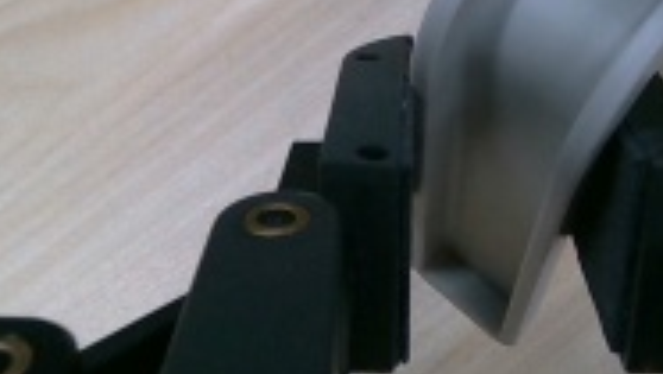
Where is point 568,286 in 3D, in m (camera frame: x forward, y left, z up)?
(0.150, -0.047, -0.020)

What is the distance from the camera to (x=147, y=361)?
0.075m

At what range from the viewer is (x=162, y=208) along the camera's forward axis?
17.0cm

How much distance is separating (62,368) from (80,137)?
12.4cm

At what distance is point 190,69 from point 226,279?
0.122 m

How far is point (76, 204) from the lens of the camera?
0.569ft

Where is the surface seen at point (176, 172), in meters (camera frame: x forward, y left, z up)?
(0.173, 0.033, 0.004)

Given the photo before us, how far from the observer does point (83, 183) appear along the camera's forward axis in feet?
0.575

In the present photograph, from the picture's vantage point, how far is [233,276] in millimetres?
70

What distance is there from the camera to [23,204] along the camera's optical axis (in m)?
0.175

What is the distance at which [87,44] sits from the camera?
191 mm

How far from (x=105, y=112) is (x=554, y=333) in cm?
10.9

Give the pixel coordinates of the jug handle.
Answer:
(557,69)

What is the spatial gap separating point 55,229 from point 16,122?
1.17 inches

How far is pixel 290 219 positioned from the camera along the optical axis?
78 millimetres
